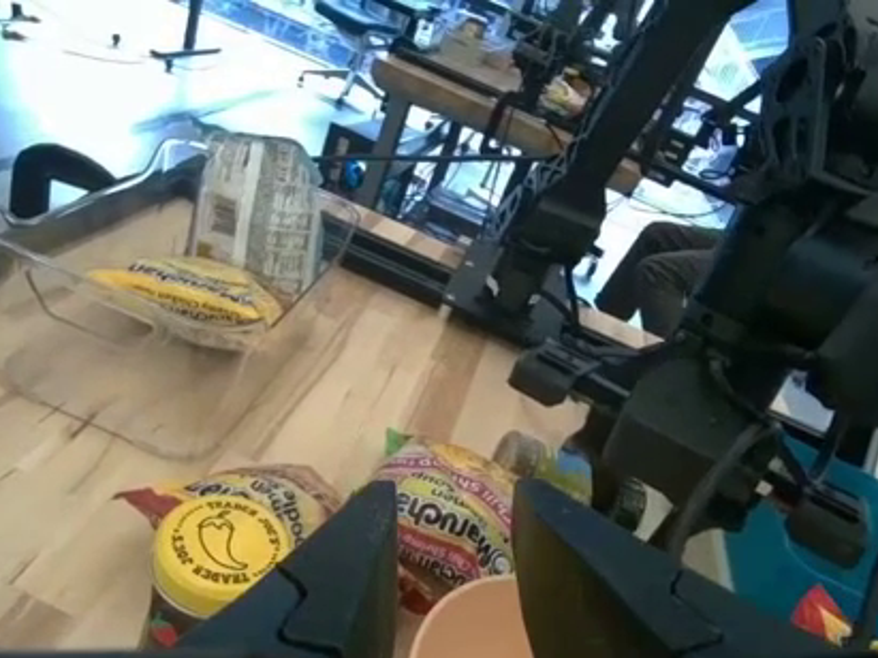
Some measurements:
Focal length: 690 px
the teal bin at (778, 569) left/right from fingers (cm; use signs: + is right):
23.9
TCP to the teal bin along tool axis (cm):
29.3
